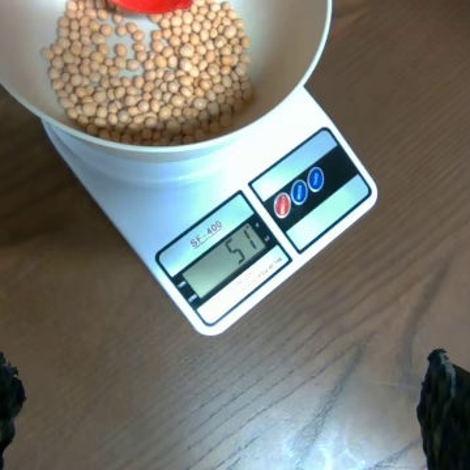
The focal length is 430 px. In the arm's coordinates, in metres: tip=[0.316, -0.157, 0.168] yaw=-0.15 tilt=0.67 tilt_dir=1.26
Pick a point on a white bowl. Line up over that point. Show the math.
White bowl: at (13, 25)
Spot straight below the gripper: (186, 345)
Gap right in the picture: about -0.095 m
Gap up in the picture: about 0.159 m
Picture right, in the arm's axes = (cos(yaw), sin(yaw)) = (cos(-0.15), sin(-0.15)) = (0.989, -0.149)
Picture up, in the arm's axes = (-sin(yaw), cos(yaw)) = (0.149, 0.989)
Move = gap right * picture right + gap up * picture up = -0.095 * (0.989, -0.149) + 0.159 * (0.149, 0.989) = (-0.070, 0.171) m
Target = tip + move = (0.316, -0.157) + (-0.070, 0.171) = (0.246, 0.014) m
Length of the move = sqrt((-0.070)^2 + 0.171^2) = 0.185 m
Lined up before moving (within 0.02 m)? 0.185 >= 0.02, so no
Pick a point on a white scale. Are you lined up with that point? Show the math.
White scale: at (227, 217)
Spot straight below the gripper: (186, 345)
Gap right in the picture: about 0.022 m
Gap up in the picture: about 0.077 m
Picture right, in the arm's axes = (cos(yaw), sin(yaw)) = (cos(-0.15), sin(-0.15)) = (0.989, -0.149)
Picture up, in the arm's axes = (-sin(yaw), cos(yaw)) = (0.149, 0.989)
Move = gap right * picture right + gap up * picture up = 0.022 * (0.989, -0.149) + 0.077 * (0.149, 0.989) = (0.033, 0.073) m
Target = tip + move = (0.316, -0.157) + (0.033, 0.073) = (0.349, -0.084) m
Length of the move = sqrt(0.033^2 + 0.073^2) = 0.080 m
Lined up (within 0.02 m)? 0.080 >= 0.02, so no
